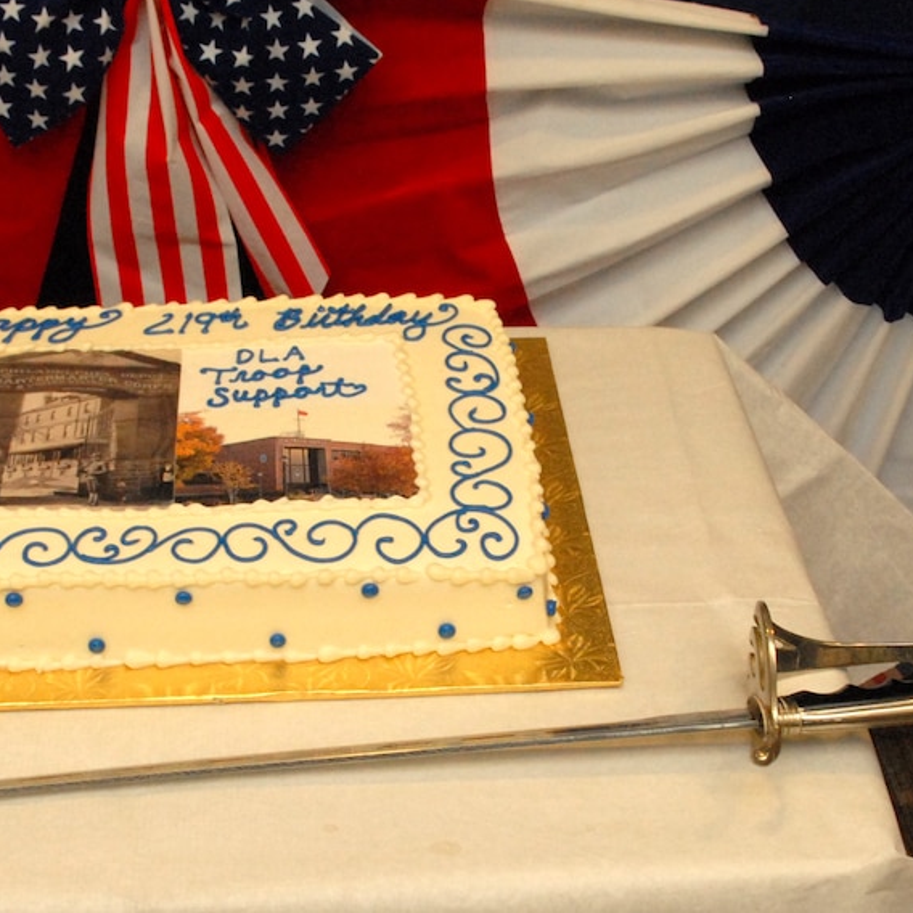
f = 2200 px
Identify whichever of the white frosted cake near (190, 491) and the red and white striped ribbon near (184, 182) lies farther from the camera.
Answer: red and white striped ribbon
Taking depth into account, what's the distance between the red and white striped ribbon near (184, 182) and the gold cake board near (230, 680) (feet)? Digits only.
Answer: 1.7
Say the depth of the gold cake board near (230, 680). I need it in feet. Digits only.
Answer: 4.2
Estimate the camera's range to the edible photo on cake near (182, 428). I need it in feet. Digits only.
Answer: 4.5
